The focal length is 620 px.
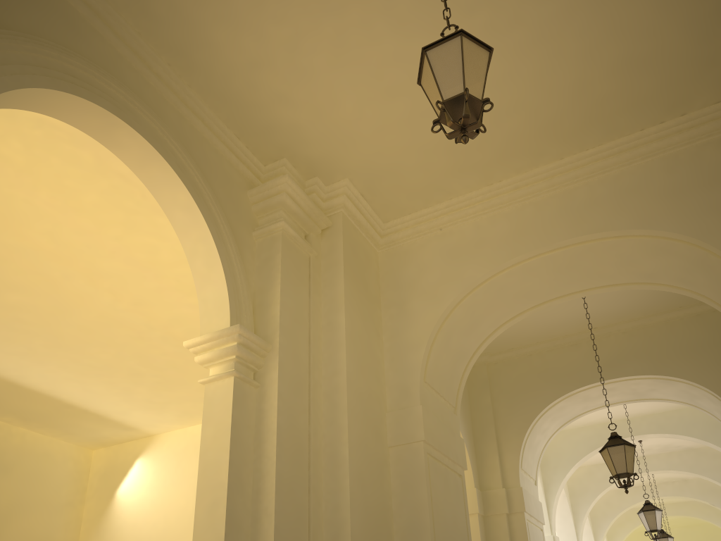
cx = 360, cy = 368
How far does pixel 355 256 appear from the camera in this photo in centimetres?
761

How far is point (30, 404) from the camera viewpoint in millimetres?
13581

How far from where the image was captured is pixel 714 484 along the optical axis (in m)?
20.7

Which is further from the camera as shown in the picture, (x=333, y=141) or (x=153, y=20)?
(x=333, y=141)

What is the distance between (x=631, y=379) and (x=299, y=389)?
22.8ft

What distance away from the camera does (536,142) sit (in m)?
7.01

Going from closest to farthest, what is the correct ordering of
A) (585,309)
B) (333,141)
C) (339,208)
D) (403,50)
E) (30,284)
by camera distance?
1. (403,50)
2. (333,141)
3. (339,208)
4. (30,284)
5. (585,309)

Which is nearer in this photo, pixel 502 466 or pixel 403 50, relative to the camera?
pixel 403 50

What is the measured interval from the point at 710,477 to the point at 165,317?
15.5 metres

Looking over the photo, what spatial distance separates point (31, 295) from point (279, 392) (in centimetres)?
589

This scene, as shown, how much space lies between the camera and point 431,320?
24.7ft

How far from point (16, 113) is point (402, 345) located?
16.2 feet

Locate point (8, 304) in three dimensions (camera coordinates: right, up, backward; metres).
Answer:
(-5.64, 1.03, -9.88)

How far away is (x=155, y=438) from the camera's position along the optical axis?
15587mm

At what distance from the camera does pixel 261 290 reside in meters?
6.57

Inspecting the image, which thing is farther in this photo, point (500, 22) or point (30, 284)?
point (30, 284)

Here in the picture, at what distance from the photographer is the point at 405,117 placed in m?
6.61

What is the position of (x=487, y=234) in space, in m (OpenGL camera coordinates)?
(1.57, 1.65, -7.61)

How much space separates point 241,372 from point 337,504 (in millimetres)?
1599

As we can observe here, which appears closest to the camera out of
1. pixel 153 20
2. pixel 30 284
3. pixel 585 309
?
pixel 153 20

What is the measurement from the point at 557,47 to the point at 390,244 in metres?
3.09

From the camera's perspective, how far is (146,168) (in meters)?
5.73

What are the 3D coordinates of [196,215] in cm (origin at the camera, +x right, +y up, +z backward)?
(-159, 149, -598)
